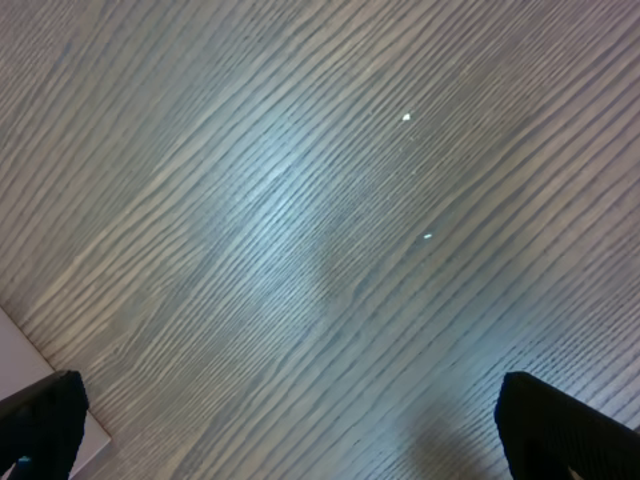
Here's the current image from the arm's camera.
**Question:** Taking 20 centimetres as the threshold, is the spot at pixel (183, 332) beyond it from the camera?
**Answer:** Yep.

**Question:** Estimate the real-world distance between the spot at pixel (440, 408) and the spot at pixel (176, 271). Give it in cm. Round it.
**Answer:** 21

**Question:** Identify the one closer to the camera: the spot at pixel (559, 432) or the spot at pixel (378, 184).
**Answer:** spot at pixel (559, 432)

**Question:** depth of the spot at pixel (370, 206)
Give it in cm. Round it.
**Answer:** 30

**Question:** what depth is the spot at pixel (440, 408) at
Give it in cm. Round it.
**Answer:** 31

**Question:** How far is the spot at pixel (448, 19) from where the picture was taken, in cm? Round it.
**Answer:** 29

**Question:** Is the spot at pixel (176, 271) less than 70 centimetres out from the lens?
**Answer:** Yep.

